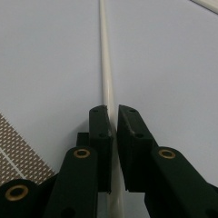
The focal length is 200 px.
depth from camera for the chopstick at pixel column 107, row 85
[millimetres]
135 millimetres, roughly.
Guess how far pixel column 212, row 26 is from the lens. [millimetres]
Somewhere near 181 millimetres.
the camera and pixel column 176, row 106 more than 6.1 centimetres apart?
yes
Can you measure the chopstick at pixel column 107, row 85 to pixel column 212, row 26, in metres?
Roughly 0.118 metres.
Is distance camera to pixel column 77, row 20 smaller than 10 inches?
yes
